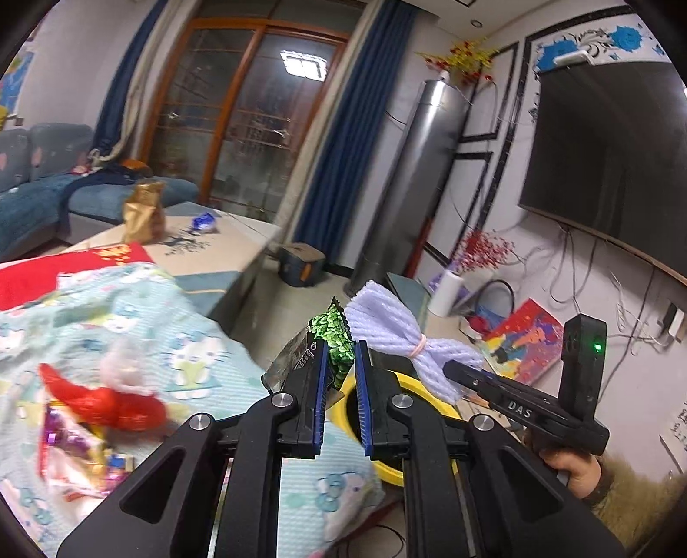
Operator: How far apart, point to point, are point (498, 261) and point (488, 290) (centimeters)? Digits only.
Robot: 20.1
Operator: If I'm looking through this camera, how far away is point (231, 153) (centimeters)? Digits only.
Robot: 210.4
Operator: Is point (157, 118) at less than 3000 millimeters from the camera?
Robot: Yes.
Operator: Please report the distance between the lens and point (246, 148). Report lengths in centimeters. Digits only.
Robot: 210.2
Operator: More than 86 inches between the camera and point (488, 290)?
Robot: No.
